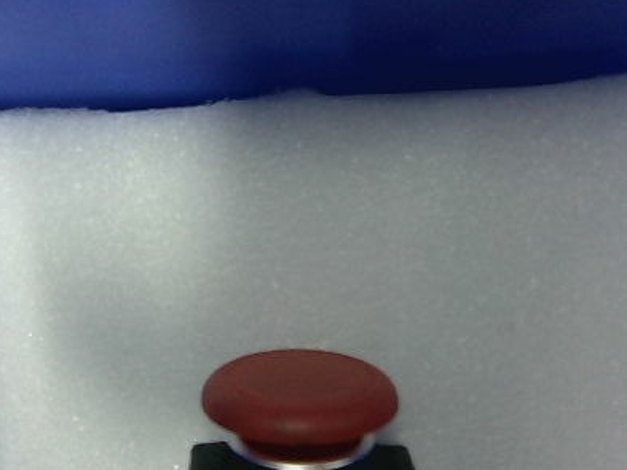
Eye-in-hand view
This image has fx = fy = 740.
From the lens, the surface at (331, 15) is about 143 mm away.
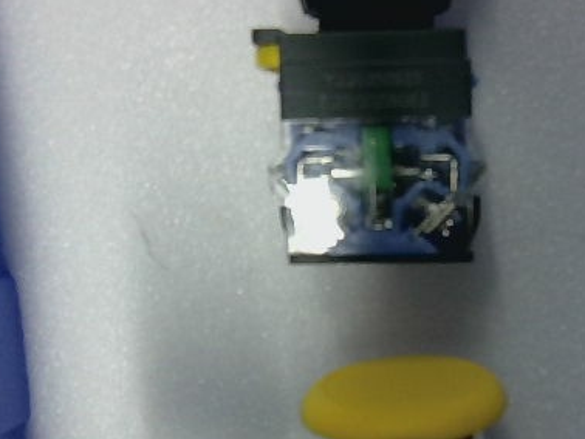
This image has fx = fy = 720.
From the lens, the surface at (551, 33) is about 144 mm away.
